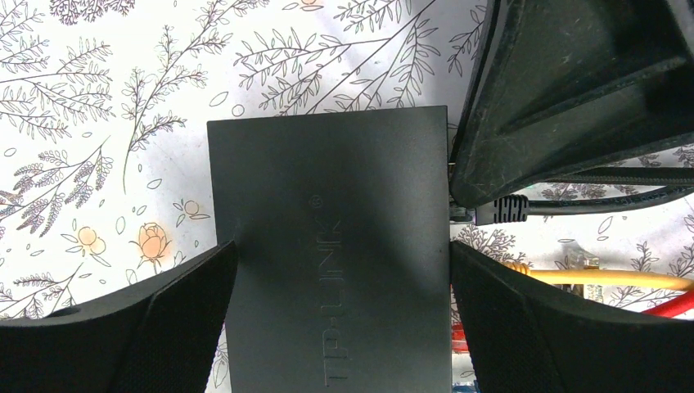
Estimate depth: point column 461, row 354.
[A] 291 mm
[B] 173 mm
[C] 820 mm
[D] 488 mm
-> B
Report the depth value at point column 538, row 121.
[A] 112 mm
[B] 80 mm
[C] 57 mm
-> A
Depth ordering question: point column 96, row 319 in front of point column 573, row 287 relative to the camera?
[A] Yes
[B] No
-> A
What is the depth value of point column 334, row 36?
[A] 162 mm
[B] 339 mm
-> A
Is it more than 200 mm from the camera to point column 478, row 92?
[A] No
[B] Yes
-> A
